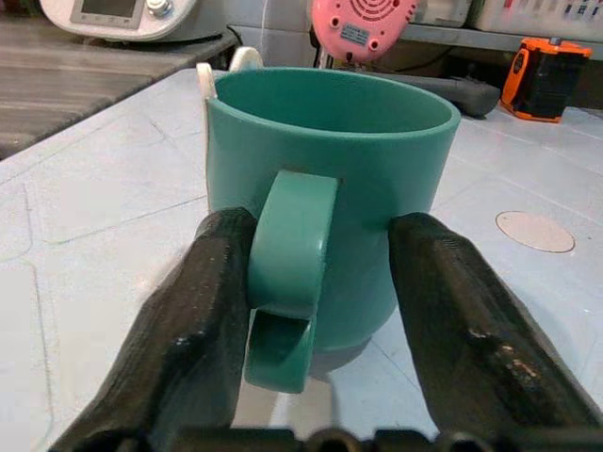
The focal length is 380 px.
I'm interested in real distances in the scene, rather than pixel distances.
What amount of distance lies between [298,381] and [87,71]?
0.556 metres

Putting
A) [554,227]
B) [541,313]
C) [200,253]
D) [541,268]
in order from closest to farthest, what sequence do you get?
[200,253], [541,313], [541,268], [554,227]

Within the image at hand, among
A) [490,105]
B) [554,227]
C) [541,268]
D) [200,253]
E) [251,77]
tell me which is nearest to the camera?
[200,253]

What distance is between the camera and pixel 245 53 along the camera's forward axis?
144 millimetres

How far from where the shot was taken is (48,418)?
4.75 inches

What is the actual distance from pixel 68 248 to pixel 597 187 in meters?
0.396

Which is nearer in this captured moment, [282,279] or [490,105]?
[282,279]

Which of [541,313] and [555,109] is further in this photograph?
[555,109]

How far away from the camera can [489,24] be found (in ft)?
1.733

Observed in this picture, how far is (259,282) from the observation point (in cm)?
7.6

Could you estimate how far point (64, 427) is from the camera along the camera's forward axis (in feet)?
0.389

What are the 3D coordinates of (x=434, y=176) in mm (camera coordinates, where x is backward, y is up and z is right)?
(-112, 13, 40)

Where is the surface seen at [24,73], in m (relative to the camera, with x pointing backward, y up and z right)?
(-0.468, 0.180, -0.340)

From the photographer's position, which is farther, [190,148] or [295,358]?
[190,148]

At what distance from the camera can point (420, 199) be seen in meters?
0.110

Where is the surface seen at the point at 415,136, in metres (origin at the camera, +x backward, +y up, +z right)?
(-0.095, 0.021, 0.029)

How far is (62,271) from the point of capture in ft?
0.588

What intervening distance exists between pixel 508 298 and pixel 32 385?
0.490ft

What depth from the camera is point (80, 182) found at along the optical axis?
0.256 metres

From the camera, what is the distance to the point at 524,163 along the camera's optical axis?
0.357 m

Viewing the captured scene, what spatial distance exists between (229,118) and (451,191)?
0.766ft

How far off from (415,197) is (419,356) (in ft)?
0.151
